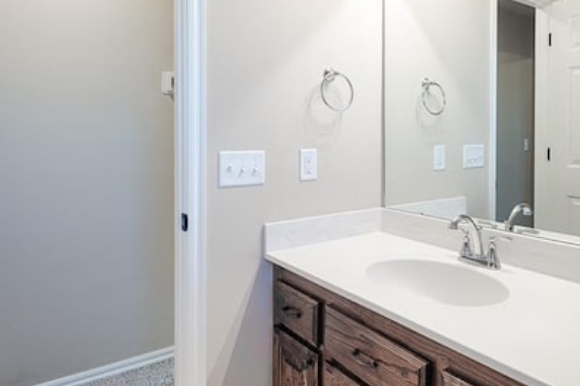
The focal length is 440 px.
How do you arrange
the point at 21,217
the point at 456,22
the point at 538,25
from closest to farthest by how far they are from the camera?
the point at 538,25, the point at 456,22, the point at 21,217

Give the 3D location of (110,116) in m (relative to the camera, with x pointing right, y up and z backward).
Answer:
(-0.91, 0.41, -2.45)

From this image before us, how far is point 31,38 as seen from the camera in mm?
2234

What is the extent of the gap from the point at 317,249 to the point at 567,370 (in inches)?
40.2

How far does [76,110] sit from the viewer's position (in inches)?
93.2

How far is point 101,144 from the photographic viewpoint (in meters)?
2.44

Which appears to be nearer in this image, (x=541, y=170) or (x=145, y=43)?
(x=541, y=170)

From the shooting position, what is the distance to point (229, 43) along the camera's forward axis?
5.10 ft

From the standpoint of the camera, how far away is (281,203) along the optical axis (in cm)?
172

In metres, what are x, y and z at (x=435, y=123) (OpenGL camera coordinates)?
(0.62, 0.29, -1.78)

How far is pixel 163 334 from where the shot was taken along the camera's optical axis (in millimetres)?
2746

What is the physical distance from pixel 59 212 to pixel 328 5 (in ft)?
5.41

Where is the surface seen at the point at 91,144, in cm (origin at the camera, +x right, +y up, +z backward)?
(-98, 26, -242)

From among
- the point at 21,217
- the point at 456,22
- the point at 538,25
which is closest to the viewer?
the point at 538,25

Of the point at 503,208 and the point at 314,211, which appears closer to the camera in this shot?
the point at 503,208

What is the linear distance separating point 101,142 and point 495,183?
1.94 metres

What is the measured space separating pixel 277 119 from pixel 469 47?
80cm

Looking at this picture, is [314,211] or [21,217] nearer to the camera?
[314,211]

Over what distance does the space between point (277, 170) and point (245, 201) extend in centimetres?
17

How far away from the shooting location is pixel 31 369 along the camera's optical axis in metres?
2.42

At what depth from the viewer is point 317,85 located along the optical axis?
1.74 meters

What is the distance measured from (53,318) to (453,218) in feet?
6.53

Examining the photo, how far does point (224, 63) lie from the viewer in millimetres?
1554
